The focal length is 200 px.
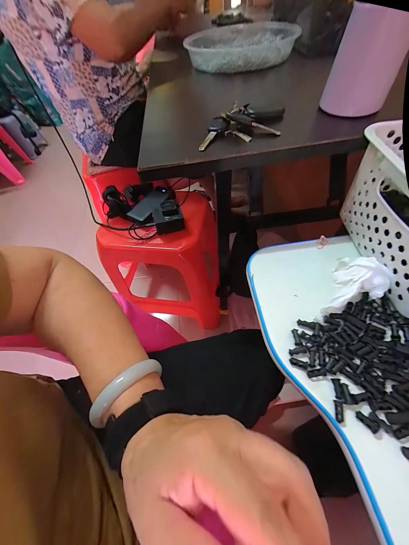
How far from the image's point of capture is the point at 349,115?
0.912ft

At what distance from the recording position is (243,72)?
1.367ft

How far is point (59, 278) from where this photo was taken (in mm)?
226

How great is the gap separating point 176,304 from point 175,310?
0.101 ft

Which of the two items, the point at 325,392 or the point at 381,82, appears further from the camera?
the point at 381,82

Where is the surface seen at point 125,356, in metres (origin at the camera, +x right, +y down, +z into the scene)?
(-0.074, 0.079, 0.193)

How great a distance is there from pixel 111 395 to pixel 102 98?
0.834m

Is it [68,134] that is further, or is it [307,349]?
[68,134]

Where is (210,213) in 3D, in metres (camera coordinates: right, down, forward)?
(0.017, -0.173, 0.605)

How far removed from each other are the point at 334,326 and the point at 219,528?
7.36 inches

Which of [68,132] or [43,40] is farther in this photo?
[68,132]

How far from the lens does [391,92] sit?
25.3 centimetres

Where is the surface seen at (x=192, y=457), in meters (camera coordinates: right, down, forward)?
(-0.007, 0.101, 0.112)

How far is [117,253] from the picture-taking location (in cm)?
59.0

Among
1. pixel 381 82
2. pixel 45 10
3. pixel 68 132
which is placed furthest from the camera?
pixel 68 132

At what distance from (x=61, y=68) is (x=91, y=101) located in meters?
0.094

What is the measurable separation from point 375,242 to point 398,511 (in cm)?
22.9

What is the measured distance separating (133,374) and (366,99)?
1.376 ft

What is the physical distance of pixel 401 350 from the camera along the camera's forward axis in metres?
0.194

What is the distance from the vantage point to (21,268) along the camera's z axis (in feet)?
0.681

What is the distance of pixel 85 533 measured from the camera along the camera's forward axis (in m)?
0.187

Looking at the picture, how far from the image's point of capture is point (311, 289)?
0.276m

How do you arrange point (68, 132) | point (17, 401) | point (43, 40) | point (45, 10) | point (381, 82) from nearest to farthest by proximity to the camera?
point (17, 401)
point (381, 82)
point (45, 10)
point (43, 40)
point (68, 132)
